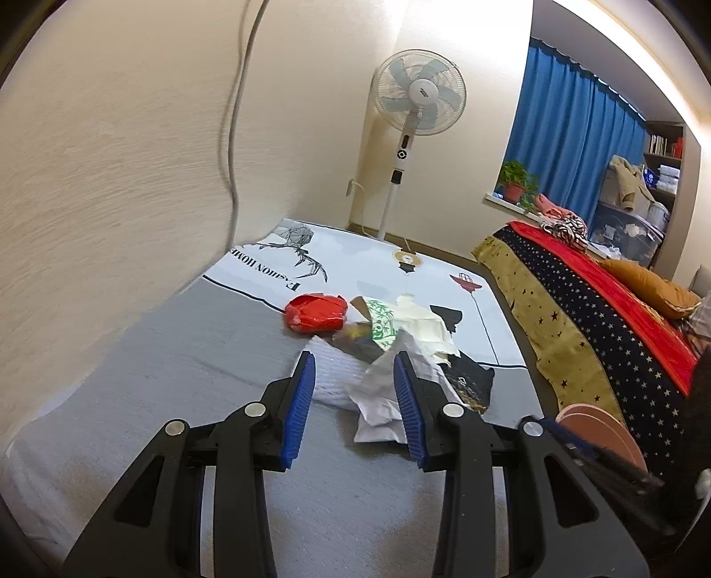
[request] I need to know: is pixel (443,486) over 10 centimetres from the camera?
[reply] Yes
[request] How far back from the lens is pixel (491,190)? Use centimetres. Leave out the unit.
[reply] 139.9
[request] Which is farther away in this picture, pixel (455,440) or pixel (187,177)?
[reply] pixel (187,177)
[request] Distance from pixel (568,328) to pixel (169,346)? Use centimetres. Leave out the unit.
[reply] 73.1
